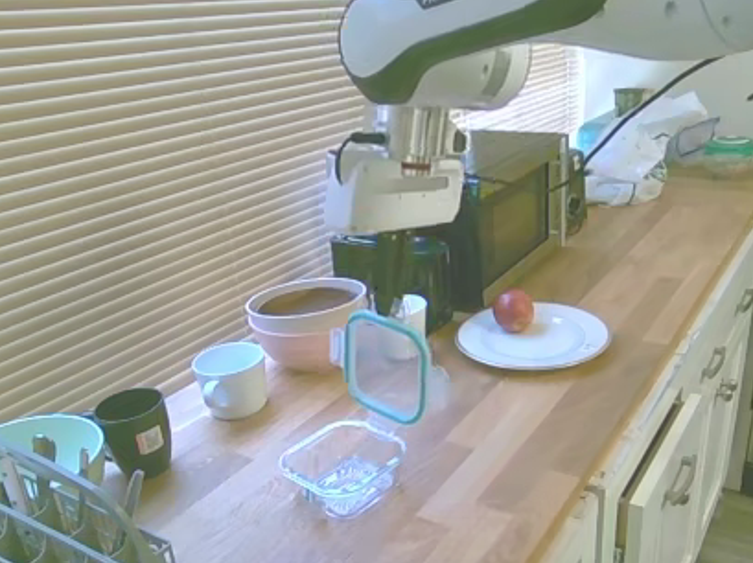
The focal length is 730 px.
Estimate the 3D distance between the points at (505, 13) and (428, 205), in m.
0.307
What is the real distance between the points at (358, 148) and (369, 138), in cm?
1.7
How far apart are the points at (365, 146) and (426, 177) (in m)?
0.093
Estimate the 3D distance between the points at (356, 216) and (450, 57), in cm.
19.6
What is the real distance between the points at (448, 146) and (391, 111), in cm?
7.6
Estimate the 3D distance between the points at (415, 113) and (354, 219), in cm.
12.1
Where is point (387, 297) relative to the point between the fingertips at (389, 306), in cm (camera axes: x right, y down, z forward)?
-0.1, -0.9, -1.3
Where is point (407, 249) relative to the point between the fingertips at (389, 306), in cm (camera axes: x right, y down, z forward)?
2.2, -6.1, -2.3
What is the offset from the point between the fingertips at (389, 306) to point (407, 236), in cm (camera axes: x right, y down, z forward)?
2.2, -7.4, -3.0
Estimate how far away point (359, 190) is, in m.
0.694
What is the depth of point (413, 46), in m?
0.557
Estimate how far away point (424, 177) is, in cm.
77.9
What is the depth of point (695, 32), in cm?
46.8
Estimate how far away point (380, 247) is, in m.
0.786
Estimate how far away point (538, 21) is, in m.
0.490
